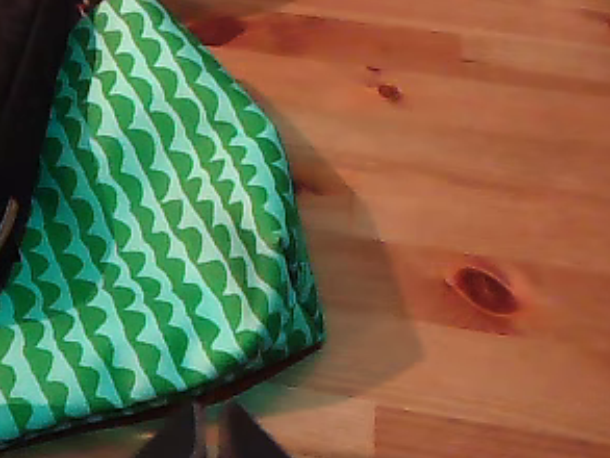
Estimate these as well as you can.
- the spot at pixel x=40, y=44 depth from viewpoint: 42 centimetres.
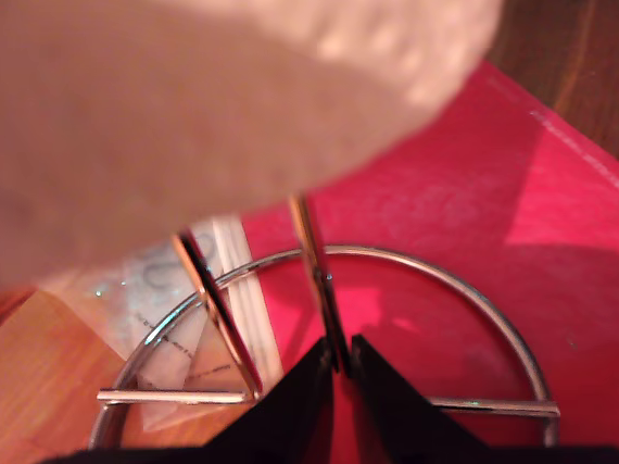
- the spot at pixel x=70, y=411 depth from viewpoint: 17 centimetres.
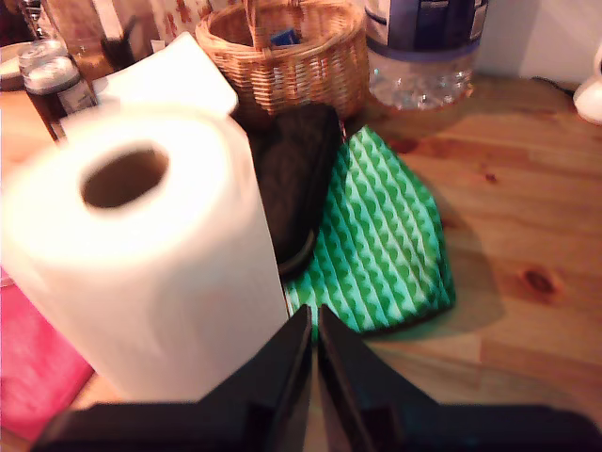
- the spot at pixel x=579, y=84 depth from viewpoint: 61 centimetres.
